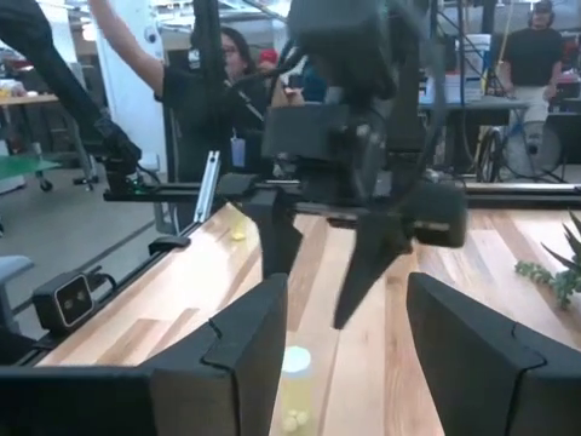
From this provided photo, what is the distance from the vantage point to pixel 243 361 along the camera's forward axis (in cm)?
6.3

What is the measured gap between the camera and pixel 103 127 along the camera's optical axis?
81.1cm

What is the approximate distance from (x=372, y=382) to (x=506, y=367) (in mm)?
298

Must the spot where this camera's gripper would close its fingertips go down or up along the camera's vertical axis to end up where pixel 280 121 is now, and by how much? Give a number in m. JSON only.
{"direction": "up", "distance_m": 0.079}

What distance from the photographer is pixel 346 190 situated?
262mm

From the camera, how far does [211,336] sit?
0.226ft

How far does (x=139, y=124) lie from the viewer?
389.4cm

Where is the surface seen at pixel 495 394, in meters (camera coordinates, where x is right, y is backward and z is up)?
(0.034, -0.063, -0.029)

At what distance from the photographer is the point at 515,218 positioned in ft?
2.170

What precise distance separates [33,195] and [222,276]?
455.6 cm

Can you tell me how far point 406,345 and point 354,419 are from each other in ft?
0.338

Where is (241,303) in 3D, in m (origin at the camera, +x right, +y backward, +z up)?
(-0.010, -0.084, -0.018)

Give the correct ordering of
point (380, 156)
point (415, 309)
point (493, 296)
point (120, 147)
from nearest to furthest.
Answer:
point (415, 309) < point (380, 156) < point (493, 296) < point (120, 147)

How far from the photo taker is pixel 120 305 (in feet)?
1.552

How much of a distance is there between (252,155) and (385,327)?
1.685 ft

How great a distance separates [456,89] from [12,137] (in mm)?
3860

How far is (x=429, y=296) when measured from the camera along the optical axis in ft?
0.291

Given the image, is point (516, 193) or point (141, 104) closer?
point (516, 193)

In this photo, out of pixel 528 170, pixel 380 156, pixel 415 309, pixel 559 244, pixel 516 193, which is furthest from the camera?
pixel 528 170

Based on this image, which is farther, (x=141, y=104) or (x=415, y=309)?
(x=141, y=104)

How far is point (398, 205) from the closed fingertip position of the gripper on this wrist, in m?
0.155

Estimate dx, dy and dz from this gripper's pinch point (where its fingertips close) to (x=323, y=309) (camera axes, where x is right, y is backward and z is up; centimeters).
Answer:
(2.1, -33.1, -8.3)

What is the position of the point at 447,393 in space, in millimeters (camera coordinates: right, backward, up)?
(33, -81, -37)

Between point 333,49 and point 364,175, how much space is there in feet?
0.262

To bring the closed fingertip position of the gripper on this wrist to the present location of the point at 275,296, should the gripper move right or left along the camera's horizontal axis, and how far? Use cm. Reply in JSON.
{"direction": "left", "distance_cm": 2.0}

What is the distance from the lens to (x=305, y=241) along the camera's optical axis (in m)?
0.626
